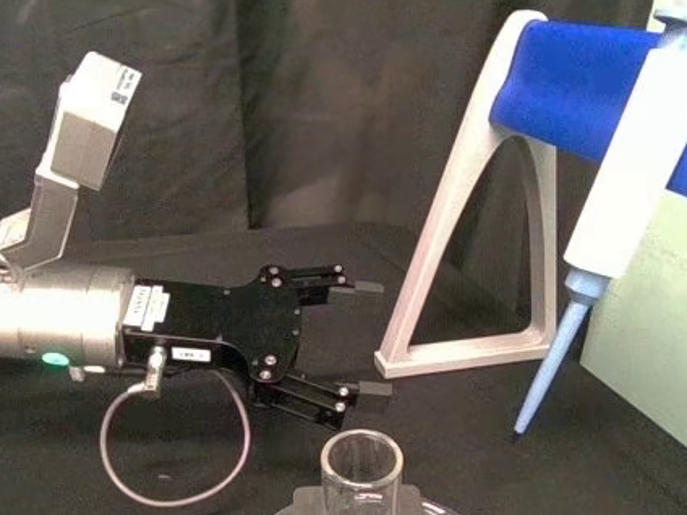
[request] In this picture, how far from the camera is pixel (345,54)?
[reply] 0.768 m
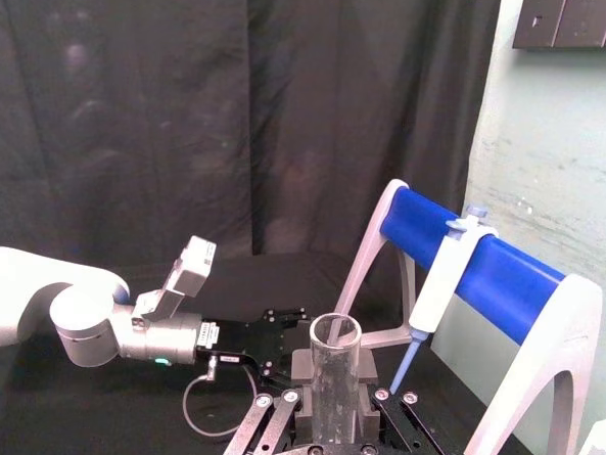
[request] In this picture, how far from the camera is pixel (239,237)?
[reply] 0.876 m
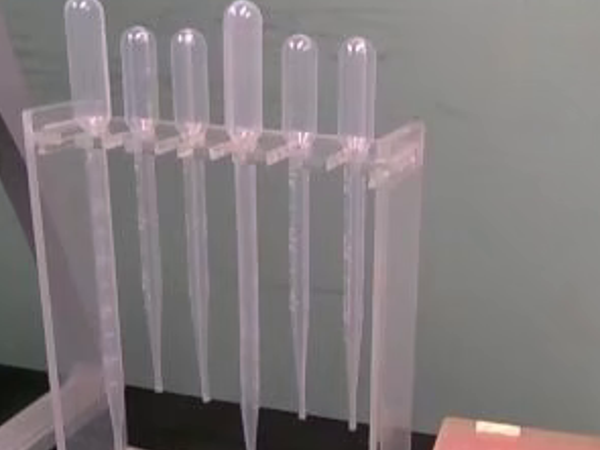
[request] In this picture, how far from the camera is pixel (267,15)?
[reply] 0.723 m
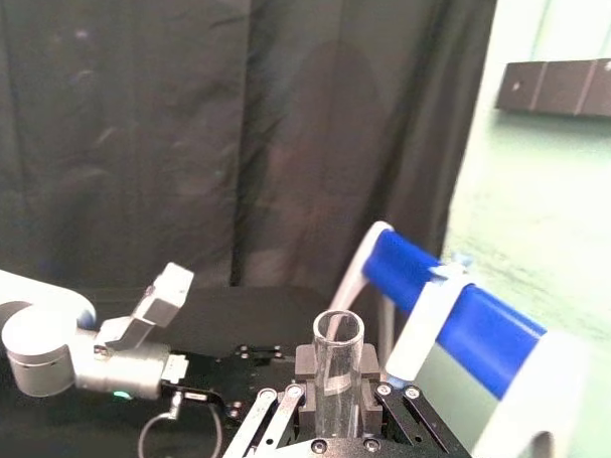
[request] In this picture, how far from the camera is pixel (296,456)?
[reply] 0.113 m
